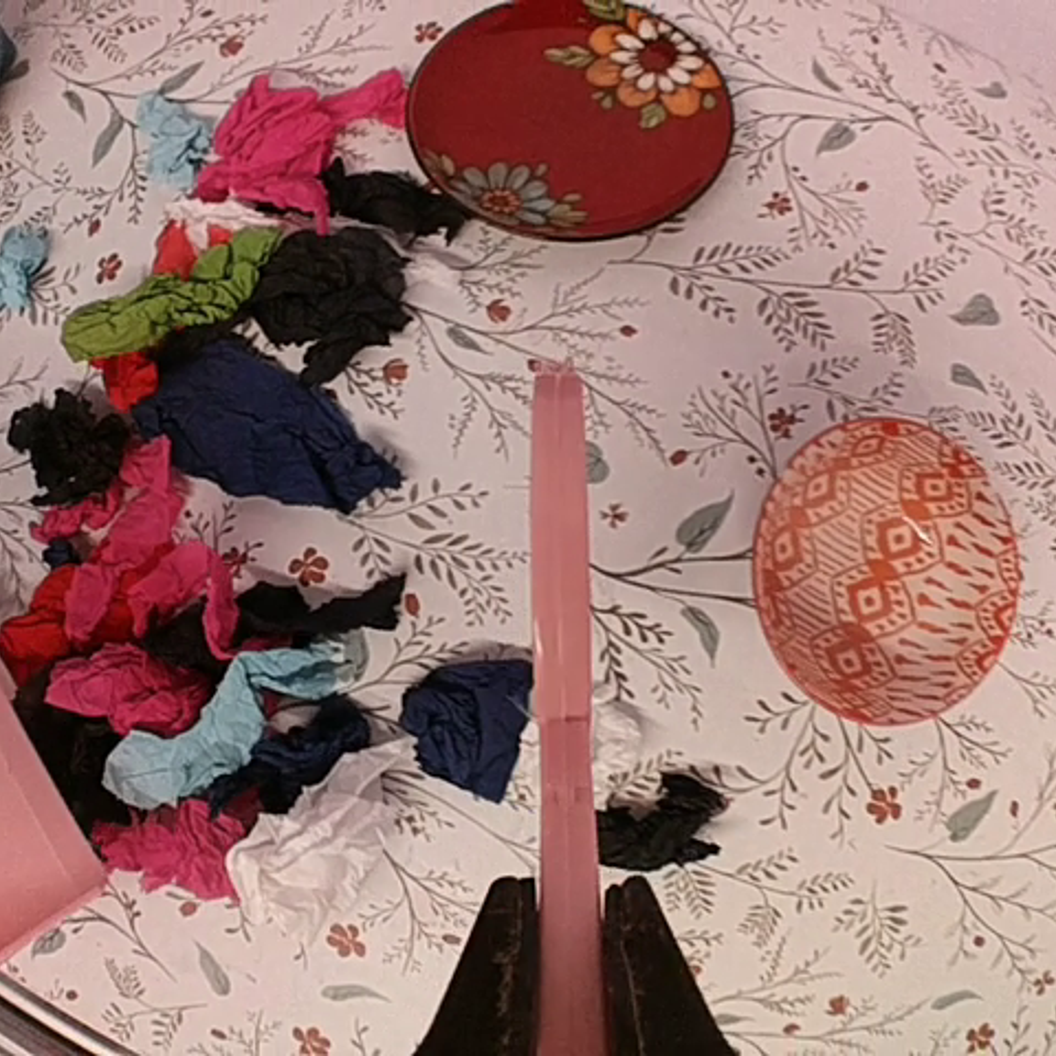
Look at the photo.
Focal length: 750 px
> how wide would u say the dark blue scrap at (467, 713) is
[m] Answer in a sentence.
Measured across, the dark blue scrap at (467, 713) comes to 0.049 meters.
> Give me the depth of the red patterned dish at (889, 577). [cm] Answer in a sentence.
The camera sees the red patterned dish at (889, 577) at a depth of 30.7 centimeters.
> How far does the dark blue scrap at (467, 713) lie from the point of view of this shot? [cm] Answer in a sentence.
The distance from the camera to the dark blue scrap at (467, 713) is 29.2 centimeters.
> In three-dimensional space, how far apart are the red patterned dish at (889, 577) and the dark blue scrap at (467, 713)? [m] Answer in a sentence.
Between the red patterned dish at (889, 577) and the dark blue scrap at (467, 713), the distance is 0.189 meters.
